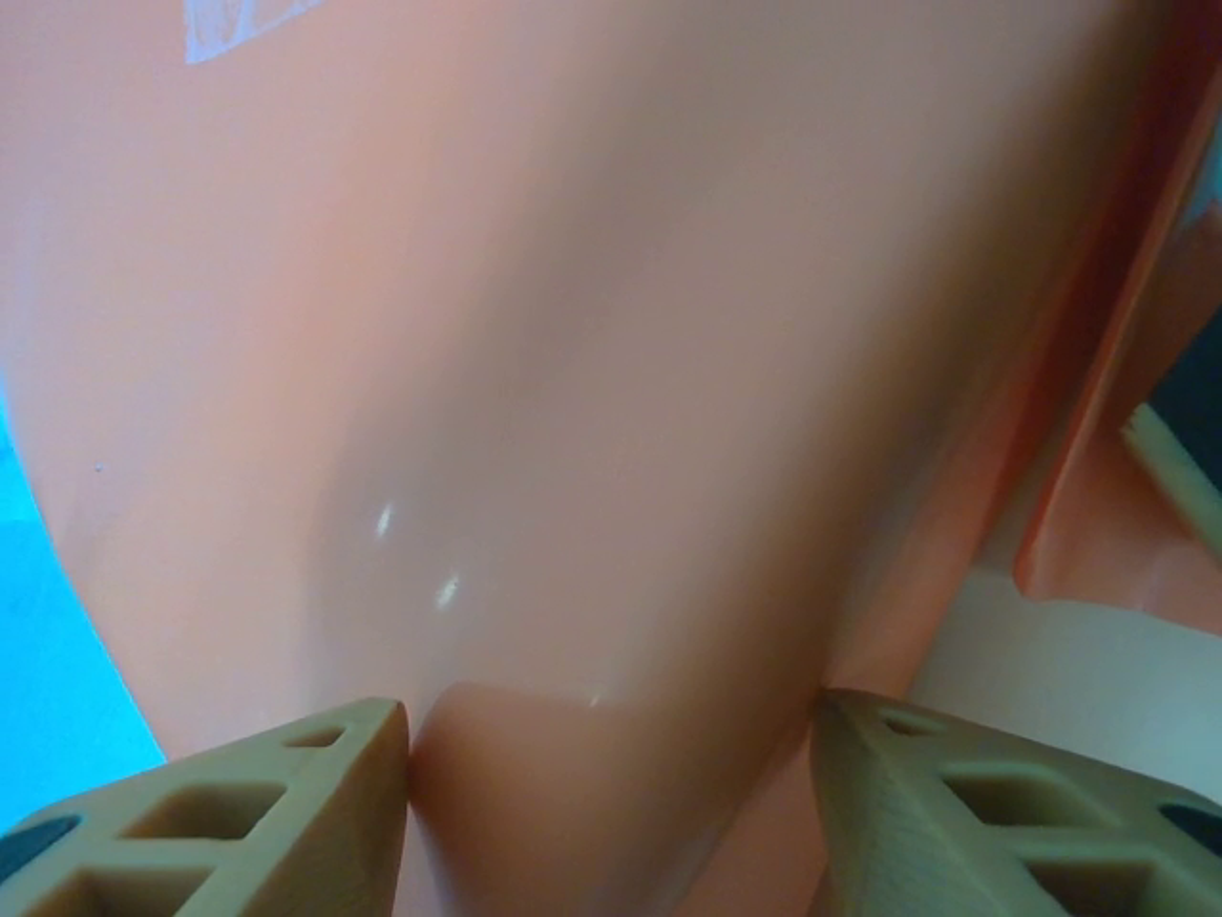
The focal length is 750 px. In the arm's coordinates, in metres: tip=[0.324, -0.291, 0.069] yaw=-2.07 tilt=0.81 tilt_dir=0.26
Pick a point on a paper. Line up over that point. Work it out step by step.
Paper: at (573, 383)
Spot straight below the gripper: (609, 725)
Gap right in the image ≈ 0.004 m
Gap up in the image ≈ 0.041 m
Image right, in the arm's axes = (cos(yaw), sin(yaw)) = (cos(-2.07), sin(-2.07)) = (-0.479, -0.878)
Image up, in the arm's axes = (-sin(yaw), cos(yaw)) = (0.878, -0.479)
Move = gap right × image right + gap up × image up = 0.004 × (-0.479, -0.878) + 0.041 × (0.878, -0.479) = (0.034, -0.023) m
Goal = tip + move = (0.324, -0.291) + (0.034, -0.023) = (0.358, -0.314) m
Distance to move = √(0.034² + (-0.023)²) = 0.041 m
Lined up already (within 0.02 m)? 0.041 ≥ 0.02, so no
